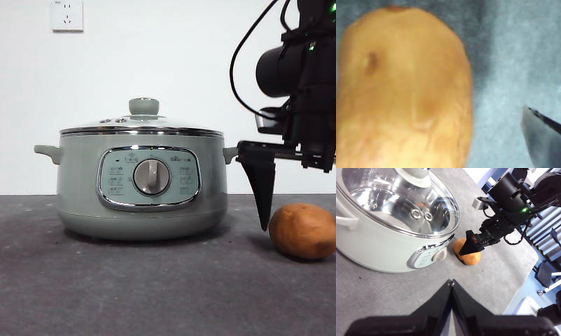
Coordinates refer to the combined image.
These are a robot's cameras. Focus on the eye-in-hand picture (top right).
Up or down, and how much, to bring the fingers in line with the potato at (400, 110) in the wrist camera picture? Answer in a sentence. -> I'd say 19 mm up.
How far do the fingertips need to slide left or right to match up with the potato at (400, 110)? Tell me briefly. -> Roughly 7 mm to the left for the potato at (400, 110).
